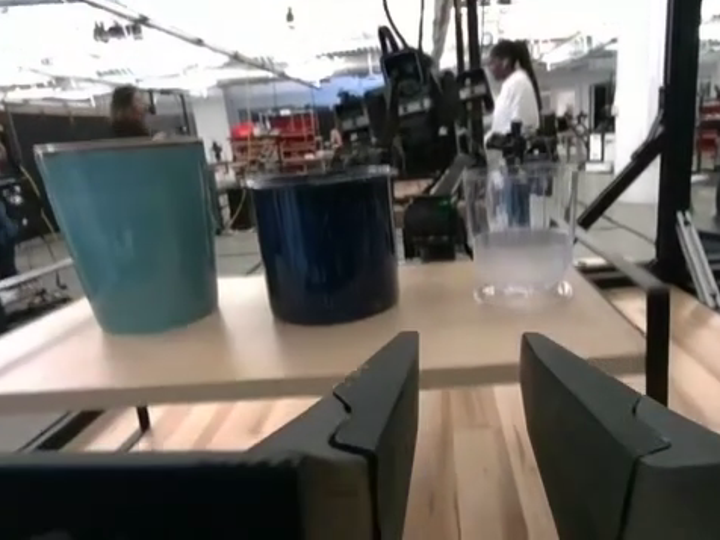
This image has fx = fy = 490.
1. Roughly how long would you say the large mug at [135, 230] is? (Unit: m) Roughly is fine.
0.12 metres.
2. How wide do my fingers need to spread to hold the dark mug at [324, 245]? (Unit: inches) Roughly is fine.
3 inches.
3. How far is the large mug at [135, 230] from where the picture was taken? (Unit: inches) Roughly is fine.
11 inches.
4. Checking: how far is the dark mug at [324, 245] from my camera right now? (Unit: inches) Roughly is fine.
11 inches.
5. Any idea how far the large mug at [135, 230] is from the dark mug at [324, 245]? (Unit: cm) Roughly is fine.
11 centimetres.
